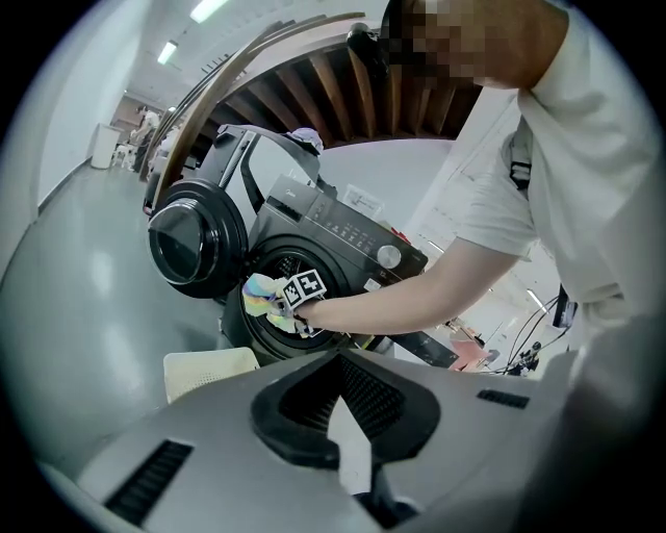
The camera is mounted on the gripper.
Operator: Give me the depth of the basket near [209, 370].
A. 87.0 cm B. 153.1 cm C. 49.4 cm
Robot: C
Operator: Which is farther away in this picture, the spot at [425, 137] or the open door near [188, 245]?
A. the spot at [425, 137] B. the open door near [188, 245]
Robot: A
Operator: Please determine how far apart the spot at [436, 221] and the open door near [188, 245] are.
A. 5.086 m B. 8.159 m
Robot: A
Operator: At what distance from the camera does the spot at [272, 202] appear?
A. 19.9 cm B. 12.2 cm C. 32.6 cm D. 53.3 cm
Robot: D
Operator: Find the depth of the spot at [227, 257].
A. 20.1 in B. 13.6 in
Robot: A
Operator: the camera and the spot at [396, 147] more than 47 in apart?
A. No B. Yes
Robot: B
